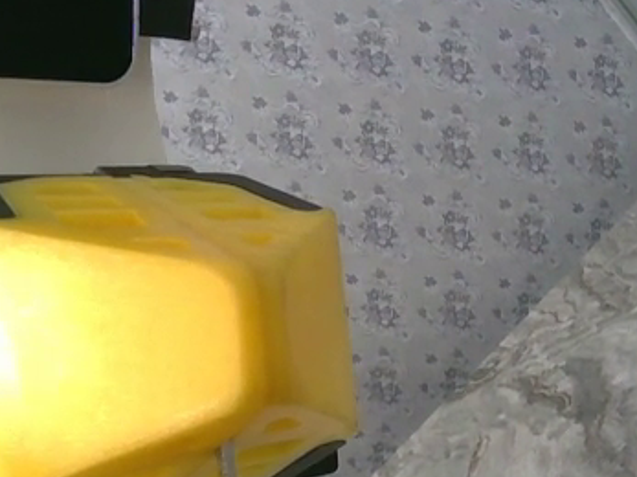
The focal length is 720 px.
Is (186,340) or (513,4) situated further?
(513,4)

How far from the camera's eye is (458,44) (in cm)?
76.3

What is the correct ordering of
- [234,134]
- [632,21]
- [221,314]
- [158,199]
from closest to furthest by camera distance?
[221,314] < [158,199] < [234,134] < [632,21]

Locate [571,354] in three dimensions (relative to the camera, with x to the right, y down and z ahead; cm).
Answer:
(22.1, 10.2, 62.4)

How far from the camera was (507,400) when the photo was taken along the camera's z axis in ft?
2.105

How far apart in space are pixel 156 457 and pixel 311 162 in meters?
0.674

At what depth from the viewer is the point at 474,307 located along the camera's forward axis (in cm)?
79.2

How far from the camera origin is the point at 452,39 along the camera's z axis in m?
0.762

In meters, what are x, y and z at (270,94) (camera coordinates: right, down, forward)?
(-0.048, -0.141, 0.729)

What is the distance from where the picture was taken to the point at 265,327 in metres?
0.073

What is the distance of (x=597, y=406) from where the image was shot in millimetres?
547

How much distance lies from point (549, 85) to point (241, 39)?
0.329m

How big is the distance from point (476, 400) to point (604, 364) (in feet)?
0.456

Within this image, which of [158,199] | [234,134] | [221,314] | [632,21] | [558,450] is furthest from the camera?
[632,21]

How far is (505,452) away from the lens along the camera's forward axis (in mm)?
585

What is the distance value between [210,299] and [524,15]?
0.773 m

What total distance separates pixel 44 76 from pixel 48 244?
0.076 metres

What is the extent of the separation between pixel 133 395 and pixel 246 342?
14mm

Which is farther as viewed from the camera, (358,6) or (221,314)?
(358,6)

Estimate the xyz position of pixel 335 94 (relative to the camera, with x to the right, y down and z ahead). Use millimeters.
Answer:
(16, -143, 742)

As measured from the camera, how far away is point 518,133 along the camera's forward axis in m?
0.785

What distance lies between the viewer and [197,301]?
2.88 inches
